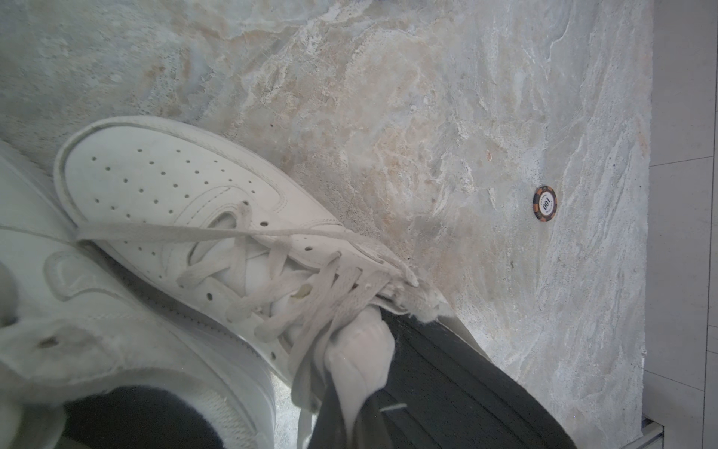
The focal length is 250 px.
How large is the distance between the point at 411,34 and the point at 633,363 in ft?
1.814

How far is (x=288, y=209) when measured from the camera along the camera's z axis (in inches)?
5.65

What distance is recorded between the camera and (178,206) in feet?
0.454

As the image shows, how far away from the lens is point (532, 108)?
0.944 ft

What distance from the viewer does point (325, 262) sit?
115 mm

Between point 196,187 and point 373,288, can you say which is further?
point 196,187

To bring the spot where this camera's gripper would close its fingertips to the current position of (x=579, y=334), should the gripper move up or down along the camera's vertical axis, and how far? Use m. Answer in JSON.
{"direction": "down", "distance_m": 0.073}

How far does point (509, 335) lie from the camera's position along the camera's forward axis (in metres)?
0.287

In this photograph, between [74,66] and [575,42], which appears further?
[575,42]

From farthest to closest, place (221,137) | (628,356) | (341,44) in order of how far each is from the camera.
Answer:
(628,356), (341,44), (221,137)

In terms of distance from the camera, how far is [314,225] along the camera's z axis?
0.136m

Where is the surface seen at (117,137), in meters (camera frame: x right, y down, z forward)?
(-0.130, -0.052, 0.141)

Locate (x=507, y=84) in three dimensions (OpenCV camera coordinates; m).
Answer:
(0.173, -0.155, 0.273)

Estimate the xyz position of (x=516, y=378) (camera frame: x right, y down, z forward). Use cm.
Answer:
(19.8, 15.6, 29.4)

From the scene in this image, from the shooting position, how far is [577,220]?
32.5 cm

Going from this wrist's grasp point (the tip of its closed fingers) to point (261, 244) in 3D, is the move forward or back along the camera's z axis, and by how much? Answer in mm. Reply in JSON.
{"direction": "forward", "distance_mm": 32}

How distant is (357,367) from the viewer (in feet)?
0.269

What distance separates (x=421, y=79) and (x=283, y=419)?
296 millimetres

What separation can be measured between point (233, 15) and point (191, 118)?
75 millimetres

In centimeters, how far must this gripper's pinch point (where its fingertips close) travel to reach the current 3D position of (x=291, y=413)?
13.8

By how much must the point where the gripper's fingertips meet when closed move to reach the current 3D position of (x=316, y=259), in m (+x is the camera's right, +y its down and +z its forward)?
(-0.015, -0.040, 0.023)

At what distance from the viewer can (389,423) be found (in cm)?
11.1

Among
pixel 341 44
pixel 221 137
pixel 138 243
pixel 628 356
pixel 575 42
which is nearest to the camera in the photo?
pixel 138 243

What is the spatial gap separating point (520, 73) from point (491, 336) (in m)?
0.276

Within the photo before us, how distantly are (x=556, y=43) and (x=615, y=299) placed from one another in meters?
0.340

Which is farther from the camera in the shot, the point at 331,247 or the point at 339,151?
the point at 339,151
